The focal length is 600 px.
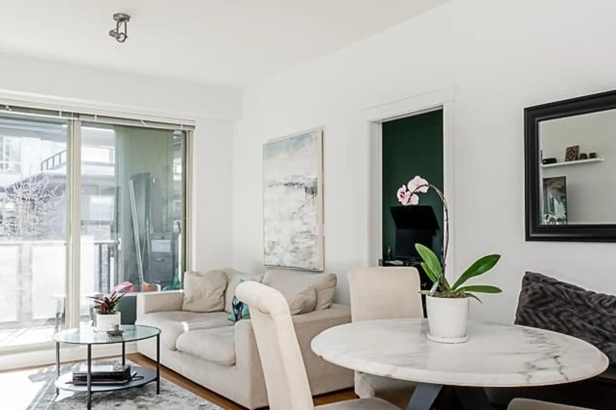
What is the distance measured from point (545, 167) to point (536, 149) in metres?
0.12

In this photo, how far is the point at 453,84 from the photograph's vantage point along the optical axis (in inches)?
151

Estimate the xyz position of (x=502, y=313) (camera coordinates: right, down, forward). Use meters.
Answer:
(1.13, 0.63, 3.44)

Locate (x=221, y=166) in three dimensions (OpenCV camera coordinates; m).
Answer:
(-0.91, -0.40, 6.31)

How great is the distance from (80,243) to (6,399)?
67.0 inches

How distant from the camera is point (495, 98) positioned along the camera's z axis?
11.7ft

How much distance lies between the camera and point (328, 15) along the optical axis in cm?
412

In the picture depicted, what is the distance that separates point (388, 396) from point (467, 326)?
600mm

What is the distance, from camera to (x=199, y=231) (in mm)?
6139

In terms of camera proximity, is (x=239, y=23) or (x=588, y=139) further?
(x=239, y=23)

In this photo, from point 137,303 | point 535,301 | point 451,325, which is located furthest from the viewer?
point 137,303

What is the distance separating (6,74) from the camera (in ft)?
16.3

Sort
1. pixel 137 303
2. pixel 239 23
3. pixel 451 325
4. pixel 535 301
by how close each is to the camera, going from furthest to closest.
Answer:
1. pixel 137 303
2. pixel 239 23
3. pixel 535 301
4. pixel 451 325

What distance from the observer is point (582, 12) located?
3.11 metres

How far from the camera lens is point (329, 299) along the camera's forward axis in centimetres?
445

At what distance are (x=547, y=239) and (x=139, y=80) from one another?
4.04 metres

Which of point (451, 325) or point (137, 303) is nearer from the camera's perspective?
point (451, 325)

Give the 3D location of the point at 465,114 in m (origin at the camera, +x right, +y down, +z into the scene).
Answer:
(0.99, -0.56, 3.74)

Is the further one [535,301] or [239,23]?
[239,23]

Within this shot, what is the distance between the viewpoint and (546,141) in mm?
3243

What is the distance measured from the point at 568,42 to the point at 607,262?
46.4 inches

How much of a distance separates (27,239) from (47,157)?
767 millimetres

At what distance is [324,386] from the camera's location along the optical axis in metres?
4.11
